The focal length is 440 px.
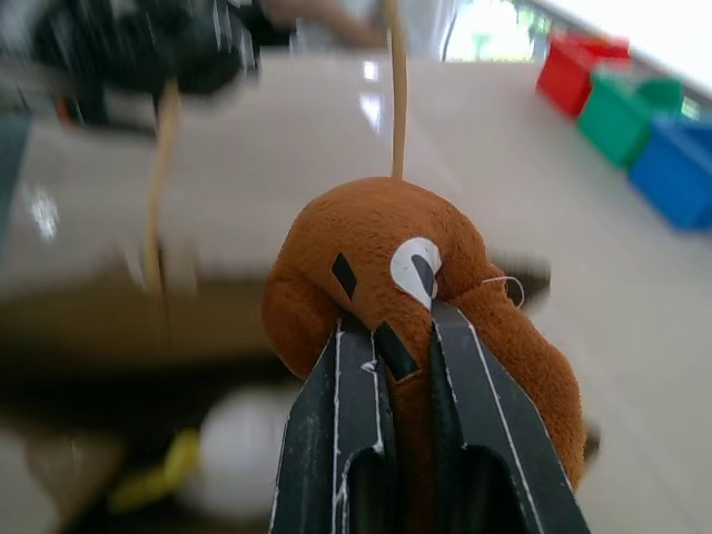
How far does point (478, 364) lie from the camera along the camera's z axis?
0.223ft

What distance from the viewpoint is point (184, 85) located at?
172mm

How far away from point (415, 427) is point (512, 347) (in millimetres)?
33

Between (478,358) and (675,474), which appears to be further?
(675,474)

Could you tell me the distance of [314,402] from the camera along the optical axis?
0.065 m

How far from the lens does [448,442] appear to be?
61 mm

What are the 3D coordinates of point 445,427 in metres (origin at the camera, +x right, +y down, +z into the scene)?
(0.014, 0.023, 0.063)

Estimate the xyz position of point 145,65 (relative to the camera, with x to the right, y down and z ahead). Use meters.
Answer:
(-0.076, -0.075, 0.162)

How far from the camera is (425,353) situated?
0.073 meters

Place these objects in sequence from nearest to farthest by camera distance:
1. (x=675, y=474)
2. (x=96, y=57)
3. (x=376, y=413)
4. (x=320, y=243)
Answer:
(x=376, y=413), (x=320, y=243), (x=96, y=57), (x=675, y=474)

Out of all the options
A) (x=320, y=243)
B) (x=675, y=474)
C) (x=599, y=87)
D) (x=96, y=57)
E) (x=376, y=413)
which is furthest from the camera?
(x=599, y=87)

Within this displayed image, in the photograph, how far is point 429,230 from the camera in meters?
0.093

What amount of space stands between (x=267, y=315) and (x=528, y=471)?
0.069 meters

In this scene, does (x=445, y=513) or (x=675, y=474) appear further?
(x=675, y=474)

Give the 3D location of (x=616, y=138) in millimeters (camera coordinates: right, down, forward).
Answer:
(316, -153, 517)

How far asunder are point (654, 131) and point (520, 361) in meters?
0.512

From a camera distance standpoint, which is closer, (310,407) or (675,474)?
(310,407)

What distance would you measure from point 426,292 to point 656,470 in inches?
11.39

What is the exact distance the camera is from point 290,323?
9.8cm

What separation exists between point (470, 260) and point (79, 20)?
174 millimetres

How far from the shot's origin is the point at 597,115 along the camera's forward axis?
0.542 m

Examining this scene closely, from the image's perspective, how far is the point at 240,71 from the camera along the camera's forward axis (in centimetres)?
19.2
